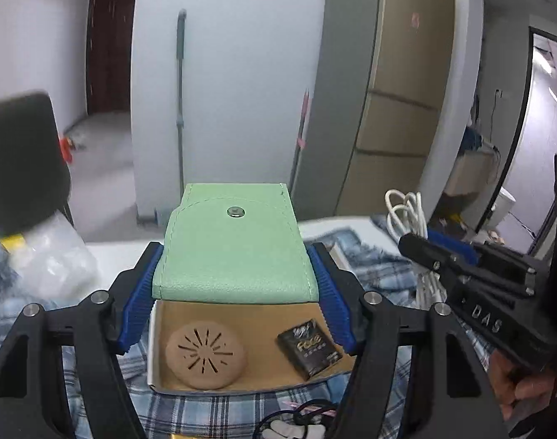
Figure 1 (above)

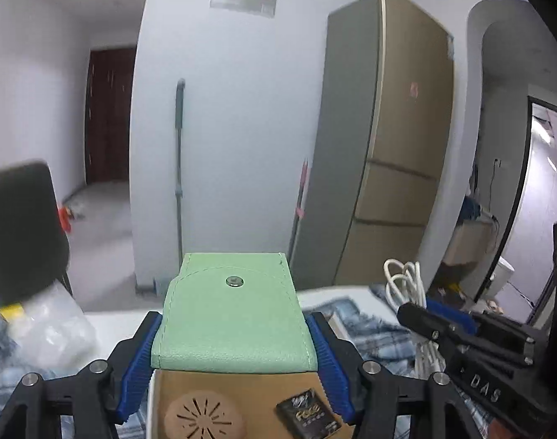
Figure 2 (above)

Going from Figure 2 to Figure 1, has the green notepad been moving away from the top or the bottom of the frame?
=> the bottom
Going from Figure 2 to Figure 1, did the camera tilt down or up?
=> down
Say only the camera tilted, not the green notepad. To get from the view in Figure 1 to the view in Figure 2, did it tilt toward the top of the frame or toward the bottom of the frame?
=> toward the top of the frame
